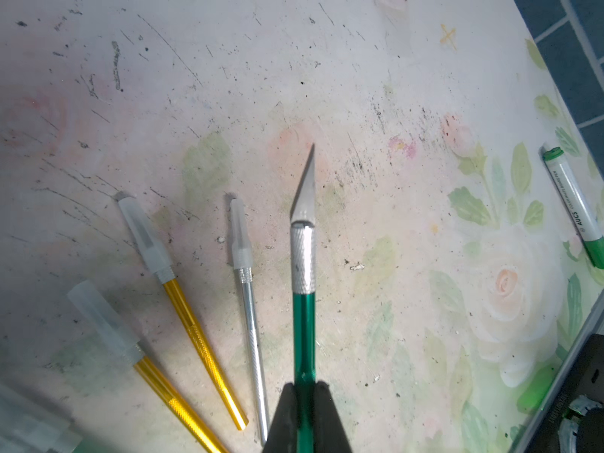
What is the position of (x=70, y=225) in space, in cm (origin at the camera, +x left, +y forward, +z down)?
(12.1, 13.5, 0.0)

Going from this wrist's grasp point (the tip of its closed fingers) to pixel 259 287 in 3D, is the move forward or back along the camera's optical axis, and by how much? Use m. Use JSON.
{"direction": "forward", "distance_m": 0.069}

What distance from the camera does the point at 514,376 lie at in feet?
0.73

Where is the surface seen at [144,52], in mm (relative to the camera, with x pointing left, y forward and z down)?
(92, 156, -95)

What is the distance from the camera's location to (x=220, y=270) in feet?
0.51

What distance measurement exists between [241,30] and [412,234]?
184 mm

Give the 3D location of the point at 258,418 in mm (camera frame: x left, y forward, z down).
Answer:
(26, 150, 110)

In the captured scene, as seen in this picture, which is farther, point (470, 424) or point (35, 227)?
point (470, 424)

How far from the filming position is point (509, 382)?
21.9 centimetres

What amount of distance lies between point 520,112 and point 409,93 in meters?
0.14

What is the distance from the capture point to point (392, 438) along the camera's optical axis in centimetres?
17.8

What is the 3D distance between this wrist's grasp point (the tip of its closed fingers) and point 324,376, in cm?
8.6

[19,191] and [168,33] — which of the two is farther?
[168,33]

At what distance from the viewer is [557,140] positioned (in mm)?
276

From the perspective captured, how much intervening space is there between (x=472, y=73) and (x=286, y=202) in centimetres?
22.2

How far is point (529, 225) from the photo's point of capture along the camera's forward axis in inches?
9.80

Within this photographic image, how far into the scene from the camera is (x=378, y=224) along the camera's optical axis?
194 millimetres

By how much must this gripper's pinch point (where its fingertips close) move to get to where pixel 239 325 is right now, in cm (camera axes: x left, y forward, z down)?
(4.0, 6.2, 0.2)

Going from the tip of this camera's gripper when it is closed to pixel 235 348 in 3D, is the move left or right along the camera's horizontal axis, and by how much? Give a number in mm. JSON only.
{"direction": "left", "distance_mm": 42}

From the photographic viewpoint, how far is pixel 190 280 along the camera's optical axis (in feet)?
0.49

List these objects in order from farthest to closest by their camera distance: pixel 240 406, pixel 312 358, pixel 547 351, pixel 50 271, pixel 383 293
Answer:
1. pixel 547 351
2. pixel 383 293
3. pixel 240 406
4. pixel 50 271
5. pixel 312 358

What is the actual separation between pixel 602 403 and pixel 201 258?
1.265ft

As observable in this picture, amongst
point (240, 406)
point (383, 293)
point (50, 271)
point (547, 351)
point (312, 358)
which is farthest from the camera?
point (547, 351)

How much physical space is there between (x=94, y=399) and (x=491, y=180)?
0.33 meters

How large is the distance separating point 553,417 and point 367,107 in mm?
312

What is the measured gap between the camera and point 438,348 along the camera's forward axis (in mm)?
199

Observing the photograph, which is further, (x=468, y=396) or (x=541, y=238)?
(x=541, y=238)
